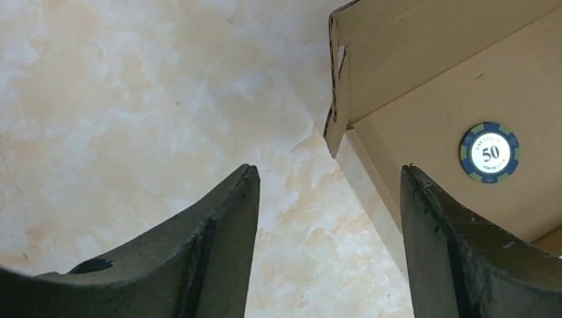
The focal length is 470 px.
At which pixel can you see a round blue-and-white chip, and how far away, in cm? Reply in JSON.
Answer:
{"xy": [489, 151], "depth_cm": 29.4}

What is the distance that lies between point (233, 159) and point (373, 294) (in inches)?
5.01

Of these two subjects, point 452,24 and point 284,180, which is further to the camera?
point 284,180

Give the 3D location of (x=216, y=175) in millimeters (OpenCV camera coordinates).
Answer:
(-41, 10, 310)

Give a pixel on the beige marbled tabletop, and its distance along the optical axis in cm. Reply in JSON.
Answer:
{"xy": [79, 21], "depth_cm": 30.7}

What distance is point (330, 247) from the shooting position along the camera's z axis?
1.016 feet

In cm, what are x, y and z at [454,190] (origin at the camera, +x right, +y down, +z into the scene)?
(11.4, 2.1, 30.1)

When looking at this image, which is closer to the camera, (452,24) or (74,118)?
(452,24)

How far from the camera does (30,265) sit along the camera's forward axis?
0.322 metres

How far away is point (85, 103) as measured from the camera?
0.311m

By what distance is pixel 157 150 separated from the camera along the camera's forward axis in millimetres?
311

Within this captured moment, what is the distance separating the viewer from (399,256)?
307 millimetres

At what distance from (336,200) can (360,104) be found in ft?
0.259

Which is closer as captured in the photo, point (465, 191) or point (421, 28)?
point (421, 28)

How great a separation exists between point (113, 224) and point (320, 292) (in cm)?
14.1

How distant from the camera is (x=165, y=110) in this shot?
308mm

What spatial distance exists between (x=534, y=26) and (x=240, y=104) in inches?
7.90

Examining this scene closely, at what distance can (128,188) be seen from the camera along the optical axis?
0.314 meters

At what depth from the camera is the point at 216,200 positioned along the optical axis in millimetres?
116
